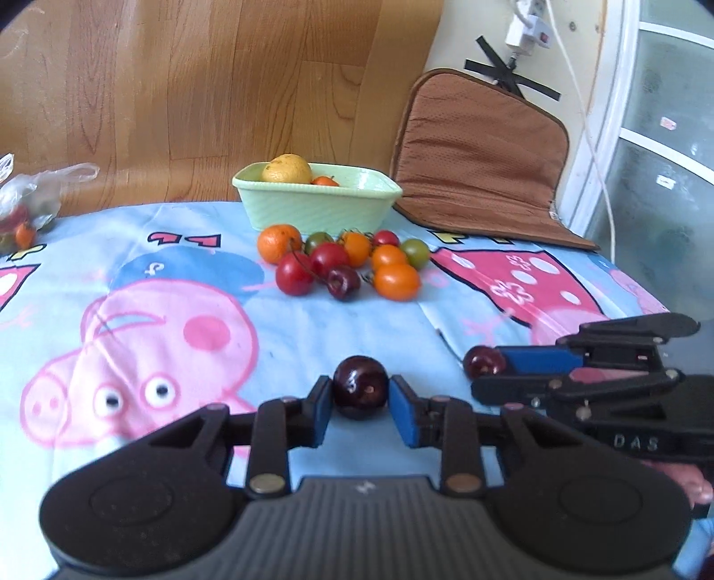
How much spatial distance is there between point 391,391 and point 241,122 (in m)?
0.409

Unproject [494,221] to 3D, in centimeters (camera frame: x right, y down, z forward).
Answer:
(18.7, -12.2, 44.5)

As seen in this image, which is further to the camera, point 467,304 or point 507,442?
point 467,304

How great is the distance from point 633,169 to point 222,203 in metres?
0.731

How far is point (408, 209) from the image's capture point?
0.442 metres

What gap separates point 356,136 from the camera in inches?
17.41

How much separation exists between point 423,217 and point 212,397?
342mm

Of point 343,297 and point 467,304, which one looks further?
point 467,304

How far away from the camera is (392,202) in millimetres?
319

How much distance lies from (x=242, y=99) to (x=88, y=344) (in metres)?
0.358

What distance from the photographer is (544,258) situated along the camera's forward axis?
384mm

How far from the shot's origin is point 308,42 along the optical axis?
0.321m

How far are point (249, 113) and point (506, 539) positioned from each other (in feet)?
1.570

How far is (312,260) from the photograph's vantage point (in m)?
0.240

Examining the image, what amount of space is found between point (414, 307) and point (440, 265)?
0.278 feet

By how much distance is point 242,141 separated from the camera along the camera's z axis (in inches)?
15.57

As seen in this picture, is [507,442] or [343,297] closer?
[507,442]

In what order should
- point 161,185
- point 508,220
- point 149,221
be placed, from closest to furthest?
point 149,221 < point 161,185 < point 508,220

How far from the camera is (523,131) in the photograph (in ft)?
1.568

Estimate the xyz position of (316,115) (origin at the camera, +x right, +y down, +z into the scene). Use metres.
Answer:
(-0.067, -0.265, 0.405)

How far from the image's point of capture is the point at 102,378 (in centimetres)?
13.6

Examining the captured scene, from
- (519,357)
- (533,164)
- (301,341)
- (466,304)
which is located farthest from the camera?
(533,164)

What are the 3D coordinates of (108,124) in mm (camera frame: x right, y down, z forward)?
(-353, -251, 301)
